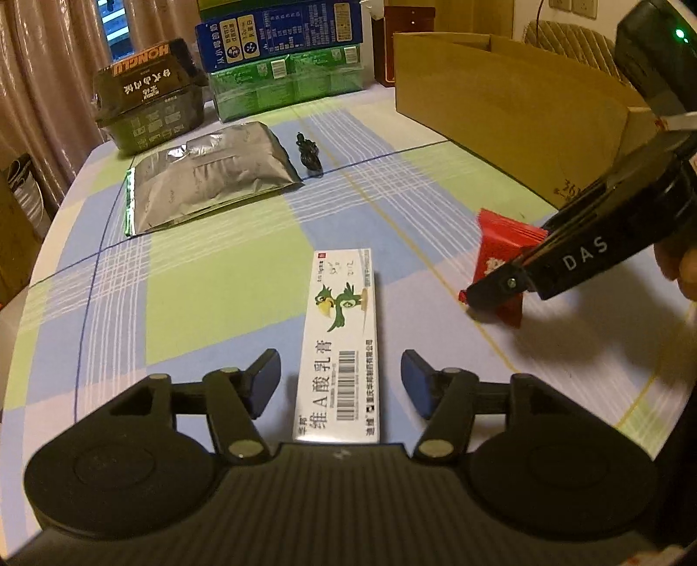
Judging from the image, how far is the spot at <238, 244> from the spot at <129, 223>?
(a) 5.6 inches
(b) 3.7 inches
a
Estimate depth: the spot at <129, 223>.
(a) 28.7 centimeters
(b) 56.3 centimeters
a
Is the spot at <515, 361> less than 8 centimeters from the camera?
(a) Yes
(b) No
b
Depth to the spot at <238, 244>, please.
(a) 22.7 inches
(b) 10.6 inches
b
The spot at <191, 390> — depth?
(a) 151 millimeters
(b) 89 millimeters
b
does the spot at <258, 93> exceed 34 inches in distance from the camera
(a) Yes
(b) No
b
